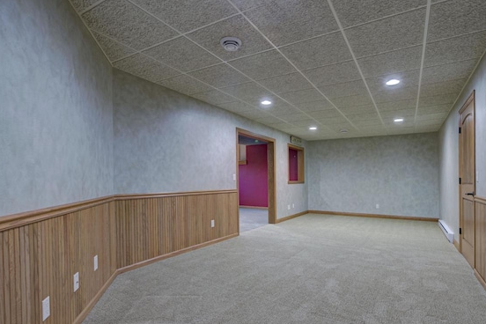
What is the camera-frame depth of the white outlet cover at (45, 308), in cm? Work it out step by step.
Edges: (45, 297), (46, 319)
True size across the view ≈ 13.2 cm
Size in pixels = sqrt((46 - 45)^2 + (319 - 297)^2) = 22 px
Focal length ≈ 280 px
Depth = focal length * true size / size in pixels = 280 * 13.2 / 22 = 168.0 cm
